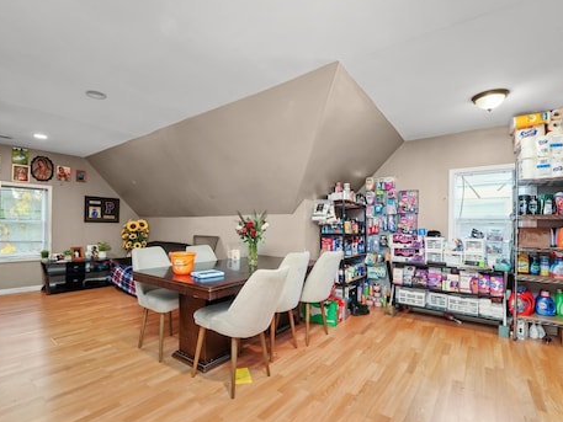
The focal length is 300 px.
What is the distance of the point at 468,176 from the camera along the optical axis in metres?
4.33

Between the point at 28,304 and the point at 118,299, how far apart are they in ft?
4.12

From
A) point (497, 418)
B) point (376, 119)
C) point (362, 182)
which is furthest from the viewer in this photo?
point (362, 182)

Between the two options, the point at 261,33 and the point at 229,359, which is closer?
the point at 261,33

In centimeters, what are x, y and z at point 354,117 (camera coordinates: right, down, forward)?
(78, -102, 340)

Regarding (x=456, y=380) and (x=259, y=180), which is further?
(x=259, y=180)

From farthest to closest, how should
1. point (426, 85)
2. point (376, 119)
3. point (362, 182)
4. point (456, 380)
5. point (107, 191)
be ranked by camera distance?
point (107, 191)
point (362, 182)
point (376, 119)
point (426, 85)
point (456, 380)

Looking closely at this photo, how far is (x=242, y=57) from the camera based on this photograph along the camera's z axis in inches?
96.2

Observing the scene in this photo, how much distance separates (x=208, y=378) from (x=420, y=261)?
10.3 feet

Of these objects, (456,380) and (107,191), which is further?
(107,191)

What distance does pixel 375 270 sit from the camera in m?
4.62

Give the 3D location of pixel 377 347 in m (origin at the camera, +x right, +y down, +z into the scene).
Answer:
(0.97, 1.41, 3.06)

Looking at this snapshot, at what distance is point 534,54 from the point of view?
255 cm

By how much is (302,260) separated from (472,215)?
280 centimetres

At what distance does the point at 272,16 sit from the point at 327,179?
2.40 metres

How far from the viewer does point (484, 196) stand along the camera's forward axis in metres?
4.24

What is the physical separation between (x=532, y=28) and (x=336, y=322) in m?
3.22

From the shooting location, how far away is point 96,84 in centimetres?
284

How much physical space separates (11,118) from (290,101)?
3.60 m

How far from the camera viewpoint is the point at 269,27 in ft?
6.92

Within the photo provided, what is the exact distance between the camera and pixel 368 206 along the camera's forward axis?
4.86m

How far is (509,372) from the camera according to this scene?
2.68m

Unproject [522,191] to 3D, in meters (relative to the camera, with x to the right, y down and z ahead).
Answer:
(2.93, -0.23, 3.92)
